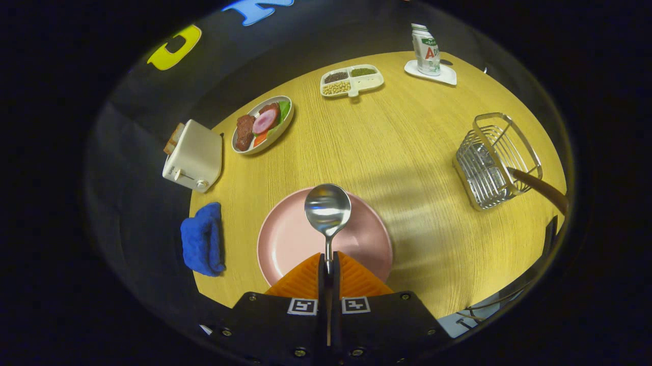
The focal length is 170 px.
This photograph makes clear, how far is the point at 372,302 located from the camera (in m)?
0.063

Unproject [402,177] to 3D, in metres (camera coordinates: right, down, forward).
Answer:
(0.098, -0.020, 0.212)

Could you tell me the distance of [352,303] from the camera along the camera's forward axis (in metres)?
0.064

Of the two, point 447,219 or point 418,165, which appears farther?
point 418,165

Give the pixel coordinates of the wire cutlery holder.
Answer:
(494, 160)

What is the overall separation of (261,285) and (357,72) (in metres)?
0.583

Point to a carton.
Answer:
(426, 50)

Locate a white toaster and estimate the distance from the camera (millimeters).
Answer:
(193, 155), 285 millimeters

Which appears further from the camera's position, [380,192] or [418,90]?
[418,90]

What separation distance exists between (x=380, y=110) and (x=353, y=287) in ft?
1.005

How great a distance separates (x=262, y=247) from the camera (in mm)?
225

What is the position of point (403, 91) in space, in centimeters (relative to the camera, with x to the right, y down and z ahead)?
(15.0, -23.2, 26.1)

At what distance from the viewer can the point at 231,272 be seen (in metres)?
0.265

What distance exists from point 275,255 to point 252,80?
599 millimetres

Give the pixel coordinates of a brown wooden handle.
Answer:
[540,185]

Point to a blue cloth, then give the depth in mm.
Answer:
[202, 239], 250 mm

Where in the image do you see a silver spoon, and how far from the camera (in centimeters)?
[327, 209], 13.7 centimeters

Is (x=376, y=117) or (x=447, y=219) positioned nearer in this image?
(x=447, y=219)

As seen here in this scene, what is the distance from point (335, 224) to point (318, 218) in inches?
0.63

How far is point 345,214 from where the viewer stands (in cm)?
13.6

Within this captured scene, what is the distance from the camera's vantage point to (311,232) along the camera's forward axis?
22.5 centimetres

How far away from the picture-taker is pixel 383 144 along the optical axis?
23.9 centimetres

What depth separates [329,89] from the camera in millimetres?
315
